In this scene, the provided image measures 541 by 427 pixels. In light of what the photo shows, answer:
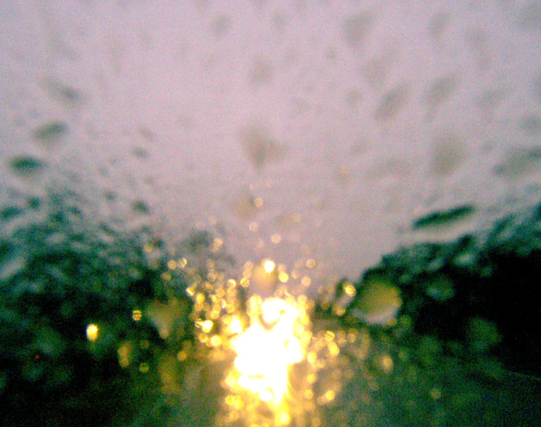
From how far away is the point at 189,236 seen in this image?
61945mm

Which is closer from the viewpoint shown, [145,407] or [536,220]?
[145,407]

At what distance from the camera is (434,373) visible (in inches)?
403

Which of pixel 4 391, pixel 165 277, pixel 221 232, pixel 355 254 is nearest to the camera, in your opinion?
pixel 355 254

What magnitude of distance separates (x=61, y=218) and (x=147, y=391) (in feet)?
28.4

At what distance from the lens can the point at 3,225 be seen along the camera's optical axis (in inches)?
559

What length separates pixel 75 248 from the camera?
1589 centimetres

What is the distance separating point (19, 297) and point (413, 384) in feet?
40.6

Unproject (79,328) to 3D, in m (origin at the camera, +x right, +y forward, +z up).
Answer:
(-7.67, 15.78, -4.51)

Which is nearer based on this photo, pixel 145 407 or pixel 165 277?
pixel 145 407

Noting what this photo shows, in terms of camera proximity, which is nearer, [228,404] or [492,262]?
[228,404]

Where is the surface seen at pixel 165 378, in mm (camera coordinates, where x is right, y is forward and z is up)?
(-2814, 10283, -4320)

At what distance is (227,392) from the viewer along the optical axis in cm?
821

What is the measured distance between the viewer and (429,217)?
2753cm

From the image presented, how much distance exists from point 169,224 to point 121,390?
17.3m

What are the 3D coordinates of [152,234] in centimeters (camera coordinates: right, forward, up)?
(-772, 2738, -146)

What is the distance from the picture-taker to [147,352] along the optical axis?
826 inches

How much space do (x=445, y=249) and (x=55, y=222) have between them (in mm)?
21679

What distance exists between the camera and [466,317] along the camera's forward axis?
69.8 feet

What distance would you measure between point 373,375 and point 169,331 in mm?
19018

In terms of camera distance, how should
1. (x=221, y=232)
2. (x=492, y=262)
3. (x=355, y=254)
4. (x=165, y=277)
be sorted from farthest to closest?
(x=221, y=232) → (x=165, y=277) → (x=492, y=262) → (x=355, y=254)

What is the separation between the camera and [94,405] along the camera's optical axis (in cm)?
710

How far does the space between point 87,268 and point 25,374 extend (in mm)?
5461
